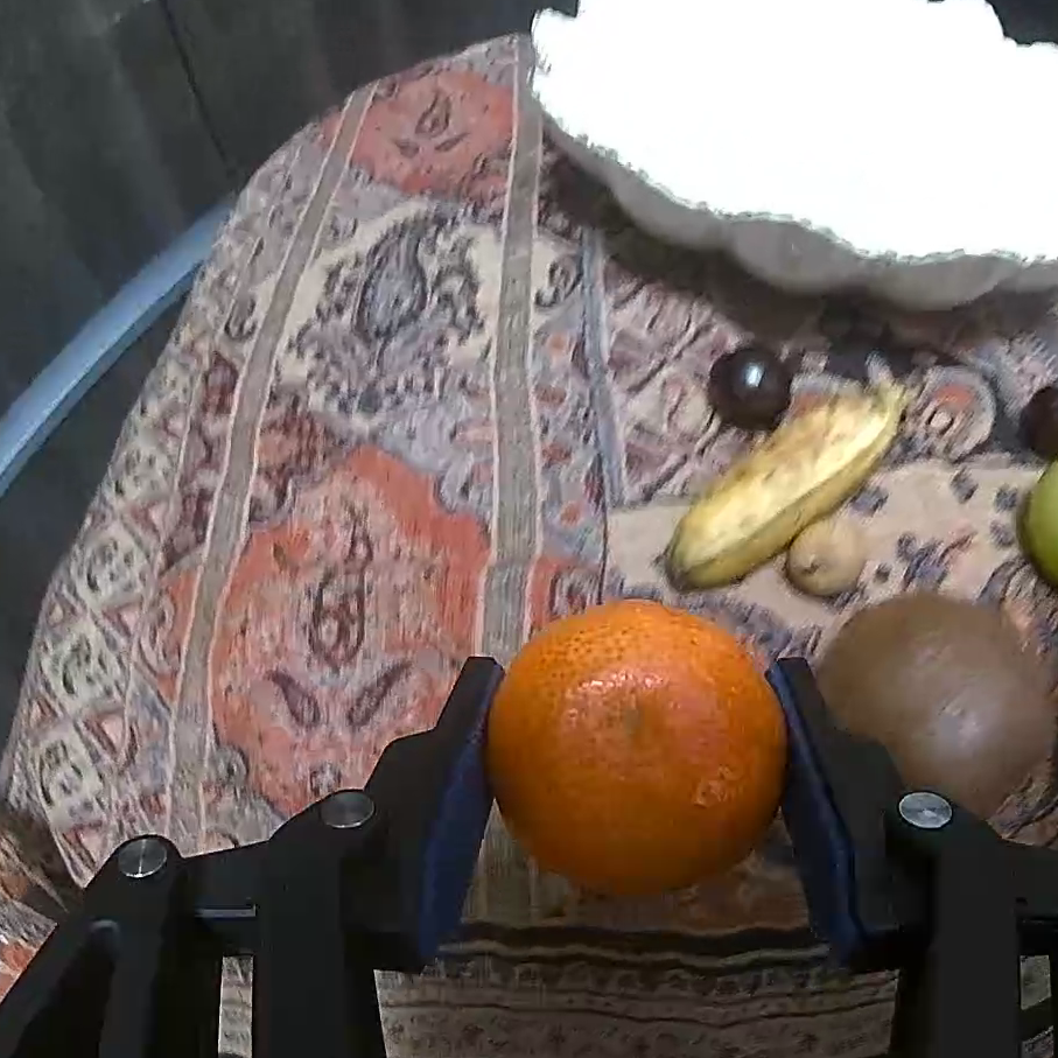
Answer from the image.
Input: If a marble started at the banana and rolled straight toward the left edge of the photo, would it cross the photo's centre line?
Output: yes
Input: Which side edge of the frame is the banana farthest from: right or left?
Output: left
